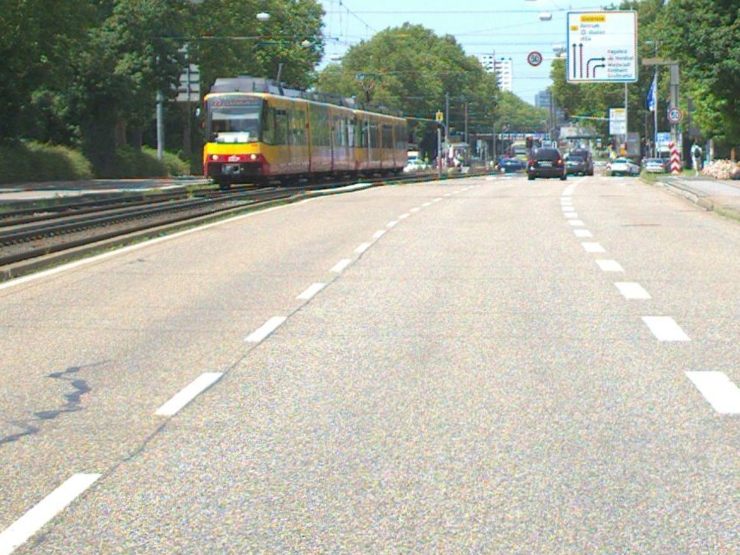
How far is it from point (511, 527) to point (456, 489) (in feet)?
3.95

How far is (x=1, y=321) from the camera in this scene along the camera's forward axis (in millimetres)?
24209

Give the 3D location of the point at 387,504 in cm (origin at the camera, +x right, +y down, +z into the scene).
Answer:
(7, 92, 1220)

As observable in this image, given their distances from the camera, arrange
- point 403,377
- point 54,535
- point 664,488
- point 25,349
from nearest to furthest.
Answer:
point 54,535
point 664,488
point 403,377
point 25,349

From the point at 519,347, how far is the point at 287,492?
8.55m

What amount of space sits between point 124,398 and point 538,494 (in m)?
4.95

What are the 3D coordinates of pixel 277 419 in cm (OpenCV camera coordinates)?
(-50, 76, 1600)

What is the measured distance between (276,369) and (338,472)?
5884 millimetres

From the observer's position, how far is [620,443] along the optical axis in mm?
14601

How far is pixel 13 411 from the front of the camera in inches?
645

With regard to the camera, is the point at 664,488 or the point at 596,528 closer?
the point at 596,528

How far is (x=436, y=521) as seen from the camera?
1170 cm

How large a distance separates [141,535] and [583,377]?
25.0 feet

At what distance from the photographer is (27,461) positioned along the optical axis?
13.8 meters

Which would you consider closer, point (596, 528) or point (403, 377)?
point (596, 528)

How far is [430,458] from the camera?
1402cm

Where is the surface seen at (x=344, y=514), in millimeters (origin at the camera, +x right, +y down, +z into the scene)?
(-102, 946, 11958)

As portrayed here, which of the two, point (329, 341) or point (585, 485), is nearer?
point (585, 485)

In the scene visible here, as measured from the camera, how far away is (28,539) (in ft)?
36.7

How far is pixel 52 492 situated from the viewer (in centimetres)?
1253

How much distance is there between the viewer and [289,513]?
1195 cm

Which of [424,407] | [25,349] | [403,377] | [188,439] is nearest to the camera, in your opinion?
[188,439]

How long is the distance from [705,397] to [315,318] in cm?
758
